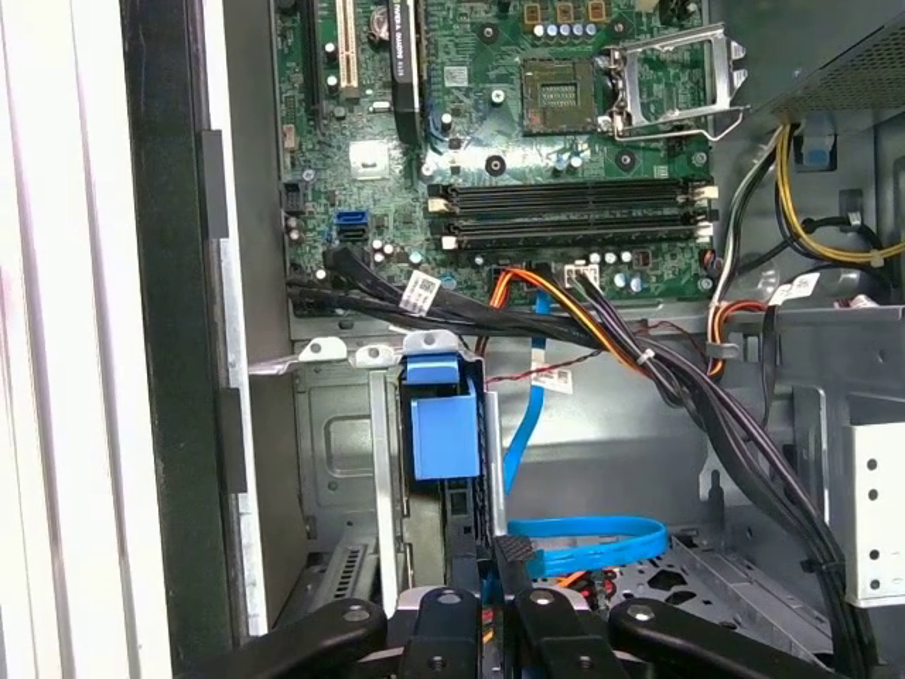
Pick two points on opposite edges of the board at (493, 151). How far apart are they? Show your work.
Real size ~ 24.4 cm
Opposite edges: (282, 151), (707, 151)
Apparent size = 707 - 282 = 425 px
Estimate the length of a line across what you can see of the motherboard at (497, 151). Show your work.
Real size ~ 24.4 cm
Opposite edges: (282, 151), (709, 151)
Apparent size = 709 - 282 = 427 px
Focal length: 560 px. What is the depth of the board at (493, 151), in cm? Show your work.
Depth = focal length * real size / apparent size = 560 * 24.4 / 425 = 32.2 cm
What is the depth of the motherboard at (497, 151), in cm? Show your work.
Depth = focal length * real size / apparent size = 560 * 24.4 / 427 = 32.0 cm
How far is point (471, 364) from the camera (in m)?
0.19
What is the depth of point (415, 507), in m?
0.19
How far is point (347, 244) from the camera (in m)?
0.32
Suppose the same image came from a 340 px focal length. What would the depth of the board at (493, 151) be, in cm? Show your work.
Depth = focal length * real size / apparent size = 340 * 24.4 / 425 = 19.5 cm
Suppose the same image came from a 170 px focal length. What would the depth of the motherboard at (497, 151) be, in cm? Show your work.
Depth = focal length * real size / apparent size = 170 * 24.4 / 427 = 9.7 cm
